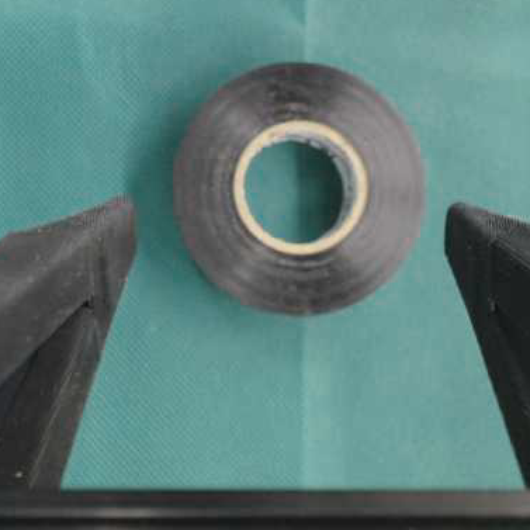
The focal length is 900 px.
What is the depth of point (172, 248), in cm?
26.0
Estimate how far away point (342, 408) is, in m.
0.260
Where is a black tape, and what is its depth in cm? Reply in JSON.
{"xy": [267, 277], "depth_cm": 24.5}
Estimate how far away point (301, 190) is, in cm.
26.7
